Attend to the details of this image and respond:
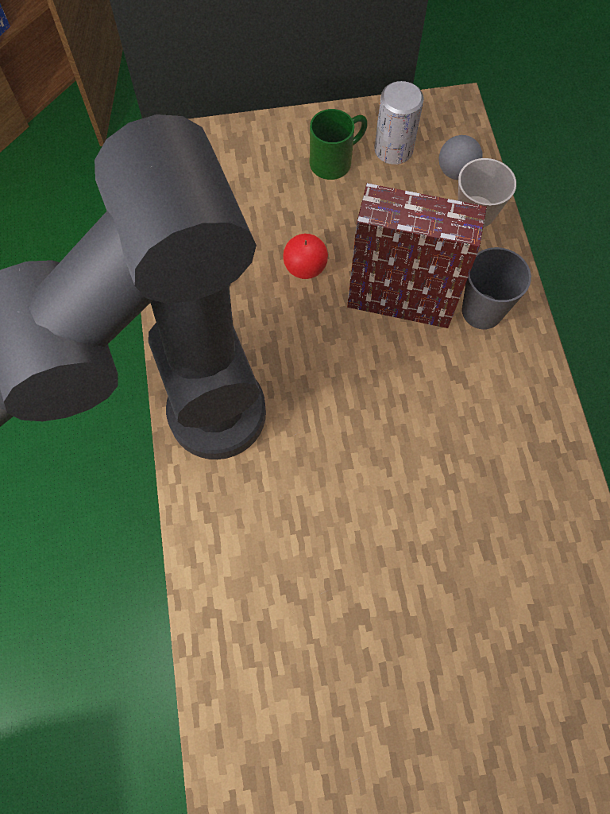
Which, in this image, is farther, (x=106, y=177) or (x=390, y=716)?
(x=390, y=716)

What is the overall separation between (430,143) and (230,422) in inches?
24.26

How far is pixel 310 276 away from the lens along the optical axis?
112.7 centimetres

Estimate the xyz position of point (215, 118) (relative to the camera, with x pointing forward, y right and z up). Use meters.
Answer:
(1.277, -0.154, 0.499)

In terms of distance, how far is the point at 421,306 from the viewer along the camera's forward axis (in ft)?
3.563

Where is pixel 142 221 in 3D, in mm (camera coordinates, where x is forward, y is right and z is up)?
(582, -128, 146)

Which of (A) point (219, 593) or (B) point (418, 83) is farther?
(B) point (418, 83)

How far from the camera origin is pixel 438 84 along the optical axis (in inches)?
86.51

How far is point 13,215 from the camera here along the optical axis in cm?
202.1

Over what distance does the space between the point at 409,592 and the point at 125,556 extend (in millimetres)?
891

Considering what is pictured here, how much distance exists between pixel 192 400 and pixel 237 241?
0.285 m

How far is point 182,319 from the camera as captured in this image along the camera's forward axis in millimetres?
730

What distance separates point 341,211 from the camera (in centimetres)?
120.6

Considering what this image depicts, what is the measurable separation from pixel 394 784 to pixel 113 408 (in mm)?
1173

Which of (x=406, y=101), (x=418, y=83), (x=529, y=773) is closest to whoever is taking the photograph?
(x=529, y=773)

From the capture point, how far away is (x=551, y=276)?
1.955 metres

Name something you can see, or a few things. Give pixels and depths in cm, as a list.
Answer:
- cup [486,185]: 119.1 cm
- can [398,122]: 114.6 cm

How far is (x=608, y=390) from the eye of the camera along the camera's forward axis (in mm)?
1833
